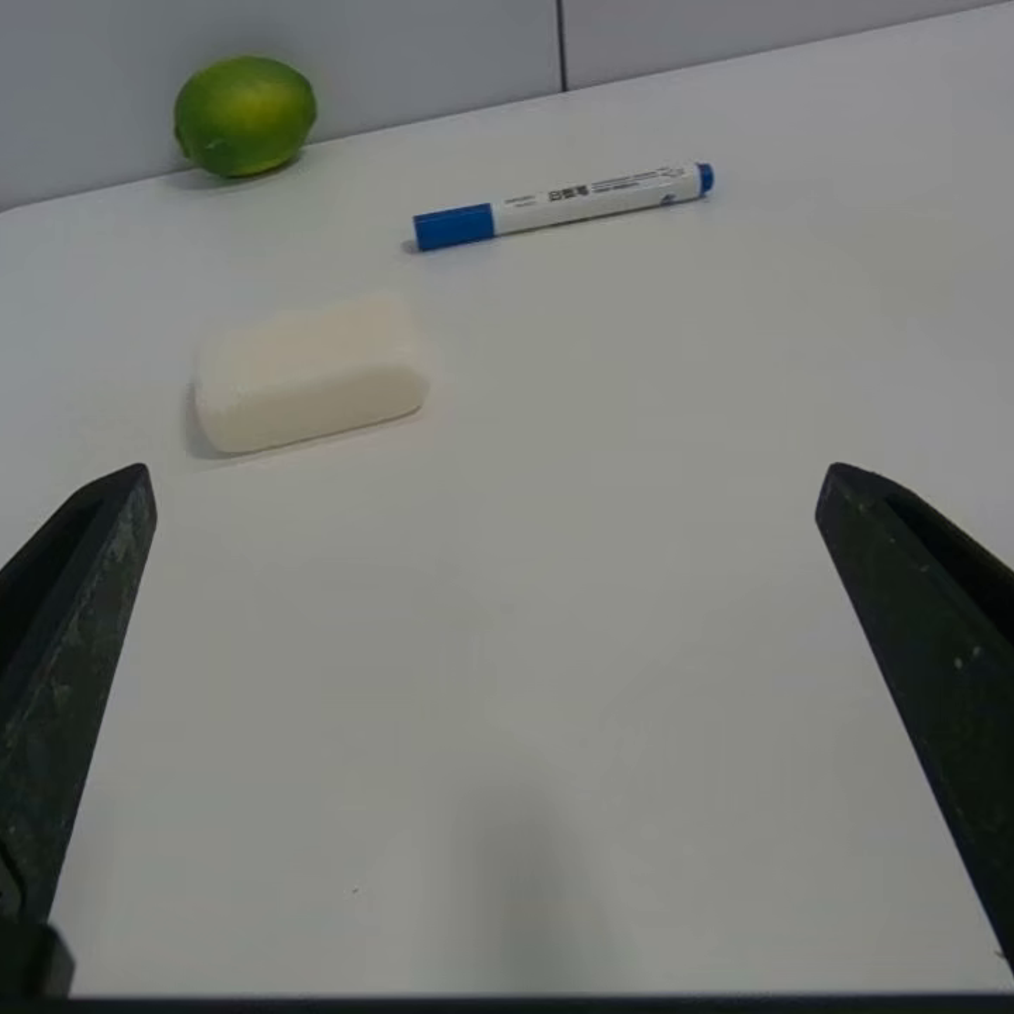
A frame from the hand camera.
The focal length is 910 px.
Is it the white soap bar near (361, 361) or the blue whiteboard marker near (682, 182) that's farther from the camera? The blue whiteboard marker
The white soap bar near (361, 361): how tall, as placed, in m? 0.027 meters
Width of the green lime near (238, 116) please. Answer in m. 0.083 meters
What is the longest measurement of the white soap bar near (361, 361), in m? 0.085 meters
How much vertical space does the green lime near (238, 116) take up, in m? 0.063 meters
